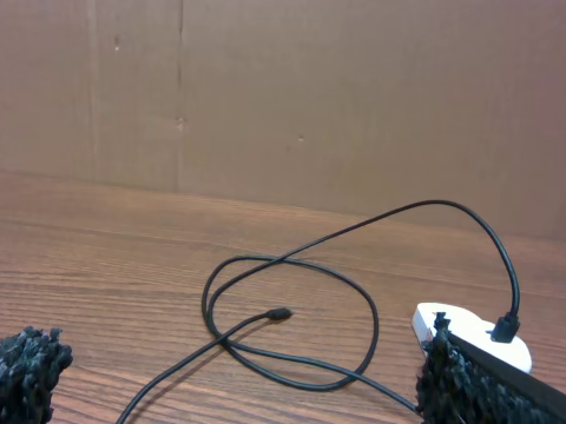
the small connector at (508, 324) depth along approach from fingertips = 15.2 cm
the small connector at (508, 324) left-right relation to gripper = Right
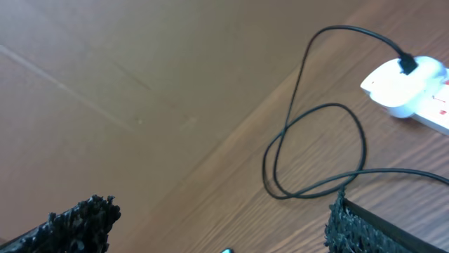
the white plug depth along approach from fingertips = 16.9 cm
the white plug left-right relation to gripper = Right
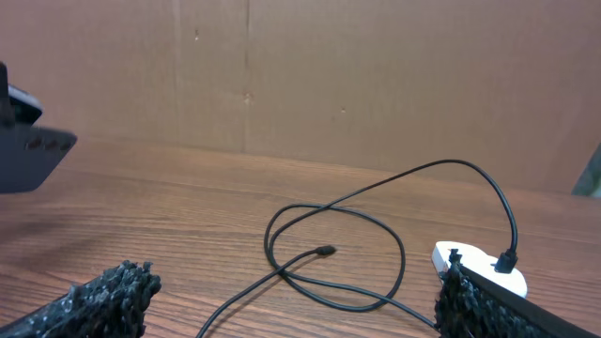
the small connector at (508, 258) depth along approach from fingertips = 15.2 cm
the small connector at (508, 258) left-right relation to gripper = Right
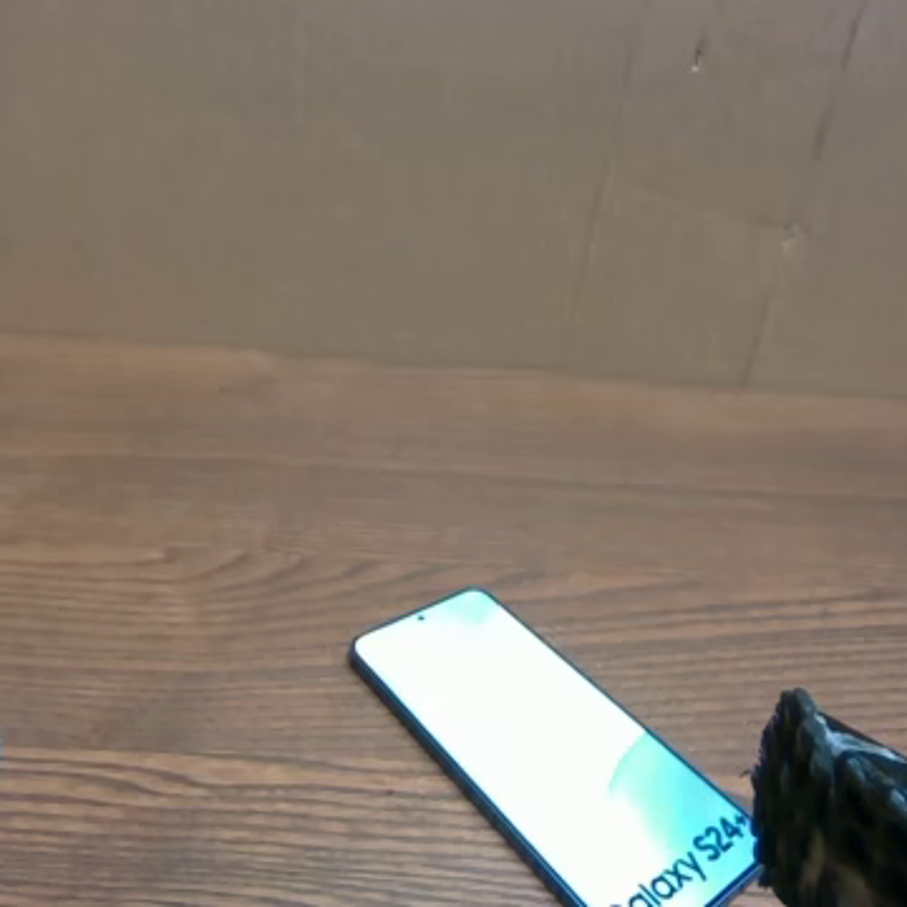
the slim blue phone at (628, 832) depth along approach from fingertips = 12.0 cm
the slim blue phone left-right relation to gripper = Right
